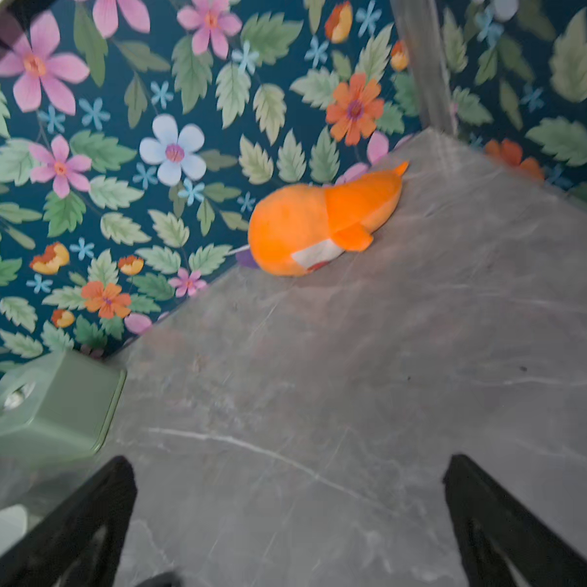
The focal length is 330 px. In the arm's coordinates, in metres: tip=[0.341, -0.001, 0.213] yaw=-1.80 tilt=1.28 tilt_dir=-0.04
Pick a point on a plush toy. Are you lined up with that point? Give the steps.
Plush toy: pixel (309, 223)
Where the gripper would land if lowered vertically: (442, 562)
Offset right in the image ≈ -0.033 m
Offset up in the image ≈ 0.264 m
Image right, in the arm's axes = (cos(yaw), sin(yaw)) = (cos(-1.80), sin(-1.80)) = (-0.227, -0.974)
Image up, in the arm's axes = (-sin(yaw), cos(yaw)) = (0.974, -0.227)
Move = offset right * image right + offset up * image up = -0.033 * (-0.227, -0.974) + 0.264 * (0.974, -0.227) = (0.265, -0.028) m
New position = tip + move = (0.341, -0.001) + (0.265, -0.028) = (0.606, -0.029) m
Length of the move = sqrt(0.265^2 + (-0.028)^2) = 0.266 m
Lined up (within 0.02 m)? 0.266 >= 0.02, so no
